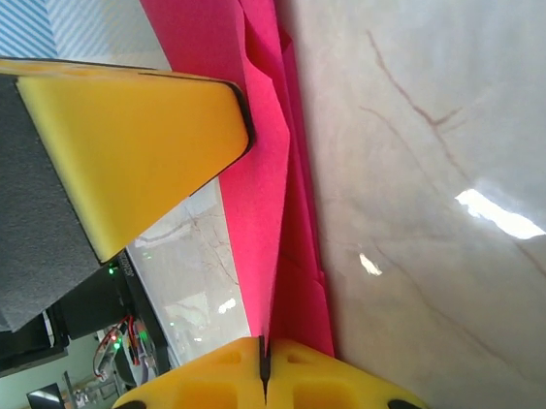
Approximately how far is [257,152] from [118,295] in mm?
310

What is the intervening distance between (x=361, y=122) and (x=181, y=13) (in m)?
0.061

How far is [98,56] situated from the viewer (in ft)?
0.750

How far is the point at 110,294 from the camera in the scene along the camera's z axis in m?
0.339

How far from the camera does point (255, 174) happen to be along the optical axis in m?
0.085

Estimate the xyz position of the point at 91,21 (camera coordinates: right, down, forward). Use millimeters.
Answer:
(-106, -107, 221)

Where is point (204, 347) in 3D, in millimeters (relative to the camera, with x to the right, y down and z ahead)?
(-34, 71, 185)

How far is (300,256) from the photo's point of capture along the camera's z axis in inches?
3.08

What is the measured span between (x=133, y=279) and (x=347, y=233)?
310 millimetres

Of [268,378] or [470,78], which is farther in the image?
[268,378]

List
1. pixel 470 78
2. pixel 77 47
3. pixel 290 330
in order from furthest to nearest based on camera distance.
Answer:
pixel 77 47 > pixel 290 330 > pixel 470 78

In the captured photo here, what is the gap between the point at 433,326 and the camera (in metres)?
0.056

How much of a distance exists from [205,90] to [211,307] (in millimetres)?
103

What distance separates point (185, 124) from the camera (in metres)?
0.073

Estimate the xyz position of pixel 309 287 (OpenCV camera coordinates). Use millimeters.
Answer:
(8, 17, 79)

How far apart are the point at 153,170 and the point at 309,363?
1.91 inches

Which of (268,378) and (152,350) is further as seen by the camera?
(152,350)

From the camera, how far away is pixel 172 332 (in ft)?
0.836

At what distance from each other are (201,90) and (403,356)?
6.1 centimetres

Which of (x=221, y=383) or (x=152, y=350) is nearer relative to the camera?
(x=221, y=383)

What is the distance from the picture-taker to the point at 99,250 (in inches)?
2.77

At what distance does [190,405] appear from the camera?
0.227 feet

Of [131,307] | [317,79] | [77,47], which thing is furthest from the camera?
[131,307]
